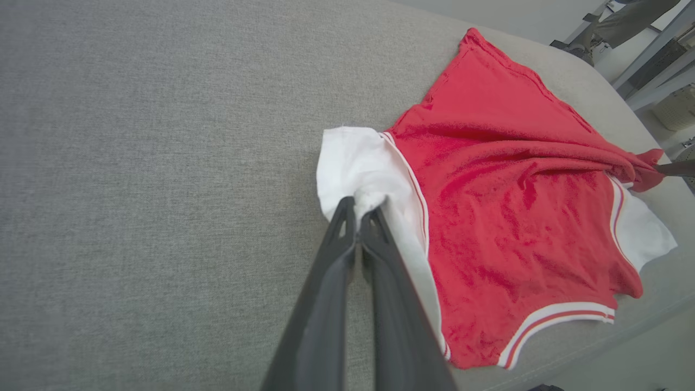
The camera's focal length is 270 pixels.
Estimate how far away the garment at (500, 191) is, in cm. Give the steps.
Actual span ≈ 27.5 cm
Opposite edges: (423, 100), (611, 322)
Apparent span = sqrt((611 - 423)^2 + (322 - 100)^2) = 291 px
Depth = focal length * actual span / apparent span = 270 * 27.5 / 291 = 25.5 cm
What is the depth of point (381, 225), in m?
0.088
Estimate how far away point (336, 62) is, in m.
0.264
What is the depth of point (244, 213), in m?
0.175
